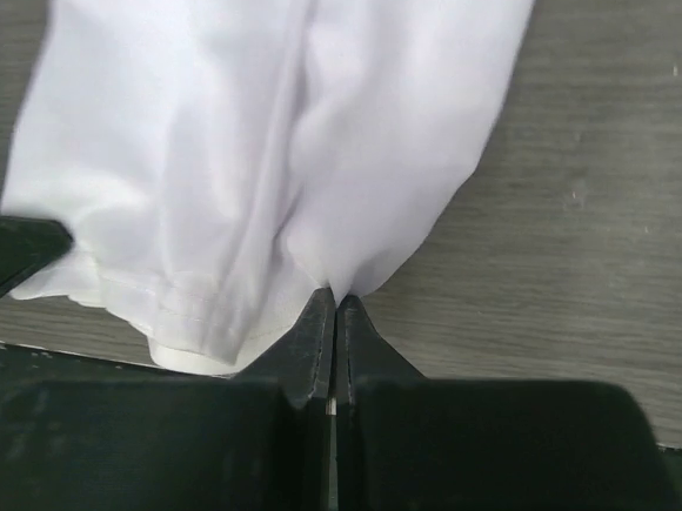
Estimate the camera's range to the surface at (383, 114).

about 15.9 cm

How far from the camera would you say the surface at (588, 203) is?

about 16.1 cm

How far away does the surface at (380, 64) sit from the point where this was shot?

about 15.7 cm

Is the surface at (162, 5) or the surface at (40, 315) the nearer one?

the surface at (162, 5)

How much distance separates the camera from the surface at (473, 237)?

about 17.5 cm

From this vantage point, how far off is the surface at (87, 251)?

about 18.9 cm

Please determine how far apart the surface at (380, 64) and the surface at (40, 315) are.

about 21.7 cm

